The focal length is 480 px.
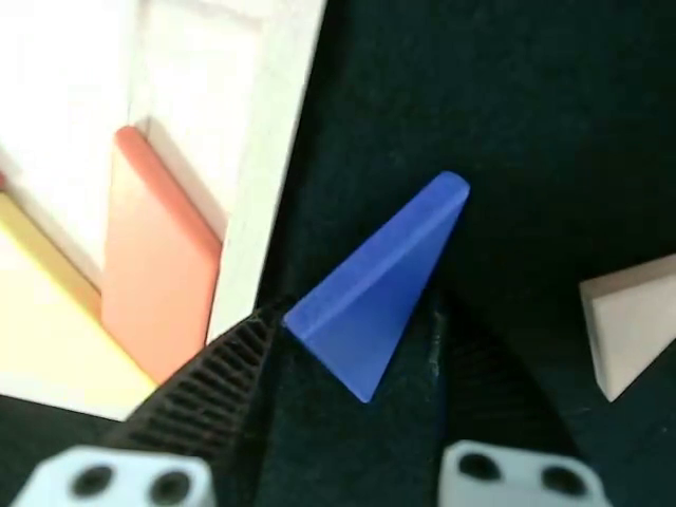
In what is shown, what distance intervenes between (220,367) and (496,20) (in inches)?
3.42

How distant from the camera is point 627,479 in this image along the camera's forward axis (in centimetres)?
14.8

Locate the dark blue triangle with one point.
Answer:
(371, 290)

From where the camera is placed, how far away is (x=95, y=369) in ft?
0.412

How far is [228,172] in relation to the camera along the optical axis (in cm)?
10.5

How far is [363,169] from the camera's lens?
105 millimetres

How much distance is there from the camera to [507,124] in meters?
0.100

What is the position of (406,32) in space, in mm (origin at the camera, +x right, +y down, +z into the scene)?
(14, -41, 92)

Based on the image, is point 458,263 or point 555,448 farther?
point 458,263

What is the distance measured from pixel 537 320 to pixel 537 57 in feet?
0.206

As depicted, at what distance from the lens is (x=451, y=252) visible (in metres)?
0.113

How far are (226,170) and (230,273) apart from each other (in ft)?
0.076

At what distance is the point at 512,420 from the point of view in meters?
0.085

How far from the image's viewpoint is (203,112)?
0.099 meters

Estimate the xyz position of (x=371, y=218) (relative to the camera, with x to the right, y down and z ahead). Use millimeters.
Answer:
(9, -7, 110)

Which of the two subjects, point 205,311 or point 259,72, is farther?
point 205,311

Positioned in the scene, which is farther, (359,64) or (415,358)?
(415,358)

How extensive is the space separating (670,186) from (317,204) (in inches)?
3.02
